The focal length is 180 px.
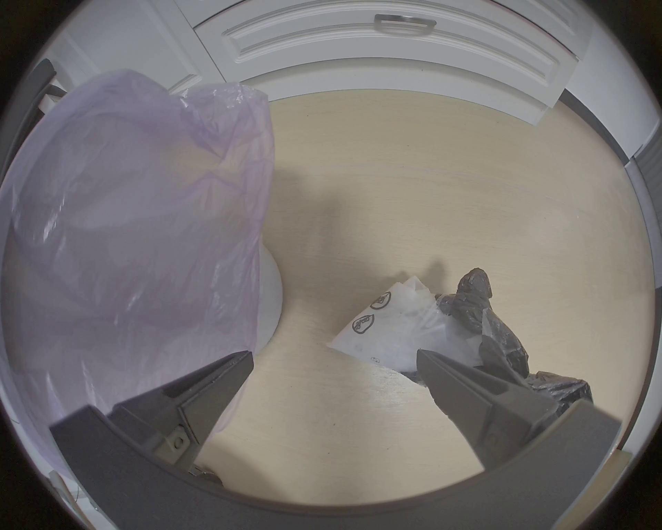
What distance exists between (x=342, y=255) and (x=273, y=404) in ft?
0.723

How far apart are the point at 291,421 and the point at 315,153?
40.6 cm

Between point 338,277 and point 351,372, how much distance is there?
0.115m

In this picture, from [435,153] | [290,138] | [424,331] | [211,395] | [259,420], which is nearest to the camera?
[211,395]

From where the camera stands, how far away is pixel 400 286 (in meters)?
0.179

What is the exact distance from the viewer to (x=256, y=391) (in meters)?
0.202

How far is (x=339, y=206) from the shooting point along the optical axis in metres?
0.244

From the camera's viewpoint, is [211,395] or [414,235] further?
[414,235]

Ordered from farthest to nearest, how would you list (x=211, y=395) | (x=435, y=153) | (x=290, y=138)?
(x=290, y=138)
(x=435, y=153)
(x=211, y=395)

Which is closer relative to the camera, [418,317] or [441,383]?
[441,383]

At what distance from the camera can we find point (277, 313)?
0.213 metres

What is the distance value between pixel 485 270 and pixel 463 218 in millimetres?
77

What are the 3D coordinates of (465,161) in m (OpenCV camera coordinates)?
(0.223, -0.172, 0.226)

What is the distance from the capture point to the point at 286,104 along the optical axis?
13.01 inches

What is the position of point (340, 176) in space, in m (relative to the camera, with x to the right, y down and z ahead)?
(0.015, -0.137, 0.256)

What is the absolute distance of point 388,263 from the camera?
8.44 inches

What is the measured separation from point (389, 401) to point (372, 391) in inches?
0.97

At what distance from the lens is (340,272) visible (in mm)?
223

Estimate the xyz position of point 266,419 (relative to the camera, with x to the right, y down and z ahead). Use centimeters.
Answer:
(-8.8, 21.1, 18.8)

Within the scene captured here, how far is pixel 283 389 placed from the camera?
0.198m

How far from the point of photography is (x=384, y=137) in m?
0.259

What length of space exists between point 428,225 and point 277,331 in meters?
0.243

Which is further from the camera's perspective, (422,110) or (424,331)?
(422,110)
